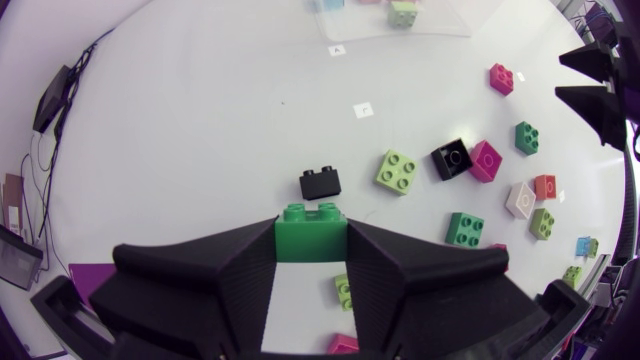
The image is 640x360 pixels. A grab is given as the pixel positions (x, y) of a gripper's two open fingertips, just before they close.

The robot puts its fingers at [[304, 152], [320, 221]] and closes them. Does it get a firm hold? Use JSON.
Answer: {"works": true}

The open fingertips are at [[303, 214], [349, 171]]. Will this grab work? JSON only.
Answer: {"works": true}

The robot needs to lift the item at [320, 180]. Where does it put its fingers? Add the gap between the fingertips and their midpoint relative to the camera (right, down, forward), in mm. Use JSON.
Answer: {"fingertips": [[316, 160], [326, 209]], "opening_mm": 46, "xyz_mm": [10, 20, 205]}

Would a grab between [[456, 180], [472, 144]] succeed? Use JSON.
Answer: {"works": false, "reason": "finger_hits_object"}

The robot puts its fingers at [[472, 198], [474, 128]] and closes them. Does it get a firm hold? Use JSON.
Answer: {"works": true}

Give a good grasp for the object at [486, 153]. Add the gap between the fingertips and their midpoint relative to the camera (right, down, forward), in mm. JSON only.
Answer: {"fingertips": [[463, 140], [465, 184]], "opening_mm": 48, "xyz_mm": [161, -1, 197]}

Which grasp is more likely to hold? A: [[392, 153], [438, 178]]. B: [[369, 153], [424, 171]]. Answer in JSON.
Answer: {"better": "B", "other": "finger_hits_object"}

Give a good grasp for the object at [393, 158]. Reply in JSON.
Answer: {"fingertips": [[368, 161], [417, 186]]}

